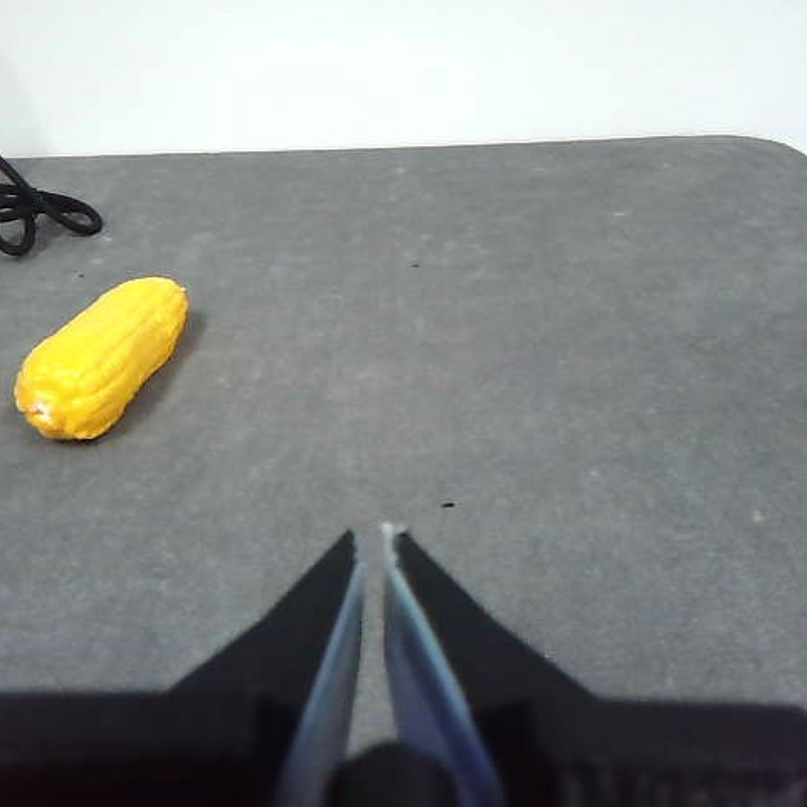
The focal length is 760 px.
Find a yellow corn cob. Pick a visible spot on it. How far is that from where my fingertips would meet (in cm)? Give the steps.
Where the fingertips would meet: at (381, 547), depth: about 13.4 cm
Yellow corn cob: at (86, 370), depth: about 33.3 cm
Forward = object depth - fingertip depth = 33.3 - 13.4 = 19.9 cm
Right of the fingertips: about -12.9 cm
Down from the fingertips: about -3.9 cm
Total distance = sqrt(forward^2 + right^2 + down^2) = sqrt(19.9^2 + (-12.9)^2 + (-3.9)^2) = 24.0 cm
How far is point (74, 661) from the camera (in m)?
0.251
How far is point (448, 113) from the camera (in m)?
0.708
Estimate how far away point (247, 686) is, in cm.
7.9
